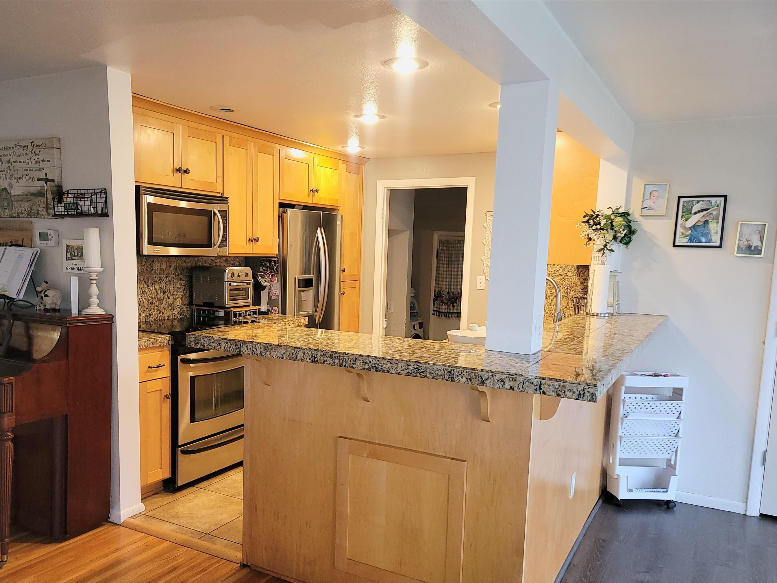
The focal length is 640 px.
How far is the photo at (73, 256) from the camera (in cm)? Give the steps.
Endpoints: (73, 239), (73, 273)
Actual span ≈ 16.9 cm
Apparent span = 273 − 239 = 34 px
Distance = focal length × actual span / apparent span = 640 × 16.9 / 34 = 318.1 cm
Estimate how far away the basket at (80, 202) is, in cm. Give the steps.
Endpoints: (52, 202), (107, 202)
Actual span ≈ 27.0 cm
Apparent span = 107 − 52 = 55 px
Distance = focal length × actual span / apparent span = 640 × 27.0 / 55 = 314.2 cm
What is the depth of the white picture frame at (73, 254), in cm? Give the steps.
Endpoints: (73, 239), (74, 273)
Actual span ≈ 17.0 cm
Apparent span = √((74 − 73)² + (273 − 239)²) = 34 px
Distance = focal length × actual span / apparent span = 640 × 17.0 / 34 = 320.0 cm
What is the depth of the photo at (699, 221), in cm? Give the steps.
Endpoints: (675, 220), (724, 220)
Actual span ≈ 27.8 cm
Apparent span = 724 − 675 = 49 px
Distance = focal length × actual span / apparent span = 640 × 27.8 / 49 = 363.1 cm
